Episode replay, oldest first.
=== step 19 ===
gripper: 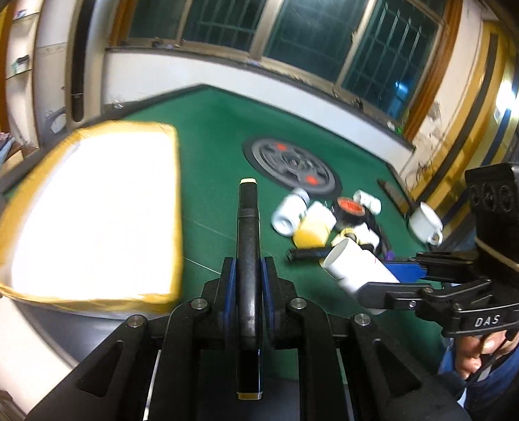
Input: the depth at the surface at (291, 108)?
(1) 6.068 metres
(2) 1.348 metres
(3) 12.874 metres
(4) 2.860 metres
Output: (2)
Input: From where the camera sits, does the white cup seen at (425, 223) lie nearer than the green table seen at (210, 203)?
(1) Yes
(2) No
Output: (2)
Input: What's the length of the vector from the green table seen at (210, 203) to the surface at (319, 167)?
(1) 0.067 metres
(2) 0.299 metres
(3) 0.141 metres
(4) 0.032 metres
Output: (2)
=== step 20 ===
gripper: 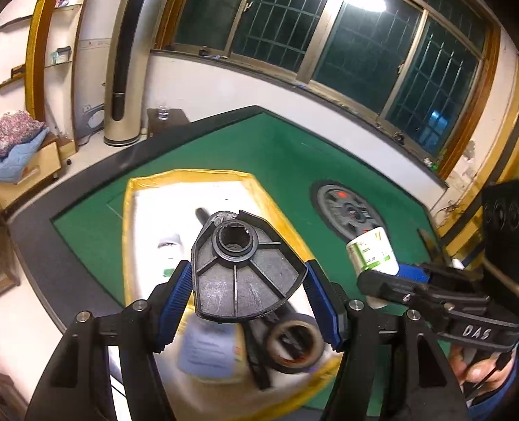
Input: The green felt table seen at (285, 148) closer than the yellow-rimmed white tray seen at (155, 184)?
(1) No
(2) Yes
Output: (1)
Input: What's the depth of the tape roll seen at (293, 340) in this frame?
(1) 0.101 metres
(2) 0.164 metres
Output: (2)
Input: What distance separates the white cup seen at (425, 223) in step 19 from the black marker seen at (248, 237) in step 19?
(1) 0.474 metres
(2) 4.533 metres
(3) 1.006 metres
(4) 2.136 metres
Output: (1)
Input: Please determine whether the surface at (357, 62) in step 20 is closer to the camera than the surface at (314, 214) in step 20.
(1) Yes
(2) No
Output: (2)
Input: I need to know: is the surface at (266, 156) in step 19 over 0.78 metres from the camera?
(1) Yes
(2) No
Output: (2)
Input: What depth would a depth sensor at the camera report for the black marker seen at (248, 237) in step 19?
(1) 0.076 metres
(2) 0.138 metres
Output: (2)
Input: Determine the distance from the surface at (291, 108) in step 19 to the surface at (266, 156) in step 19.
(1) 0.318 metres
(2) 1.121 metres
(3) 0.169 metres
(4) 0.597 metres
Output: (2)
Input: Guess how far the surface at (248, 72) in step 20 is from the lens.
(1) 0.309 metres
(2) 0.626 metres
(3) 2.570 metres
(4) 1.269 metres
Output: (4)
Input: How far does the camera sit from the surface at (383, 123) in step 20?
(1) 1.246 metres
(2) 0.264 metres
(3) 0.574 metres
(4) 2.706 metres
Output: (1)
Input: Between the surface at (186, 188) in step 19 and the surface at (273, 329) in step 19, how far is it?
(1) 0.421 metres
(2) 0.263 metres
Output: (2)
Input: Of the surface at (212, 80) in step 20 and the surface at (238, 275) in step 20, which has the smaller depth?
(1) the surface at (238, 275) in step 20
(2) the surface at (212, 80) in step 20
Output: (1)
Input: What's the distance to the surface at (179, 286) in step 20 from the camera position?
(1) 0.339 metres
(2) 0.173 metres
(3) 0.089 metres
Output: (3)
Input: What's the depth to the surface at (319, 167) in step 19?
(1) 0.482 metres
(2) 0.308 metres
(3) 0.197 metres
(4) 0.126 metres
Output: (1)
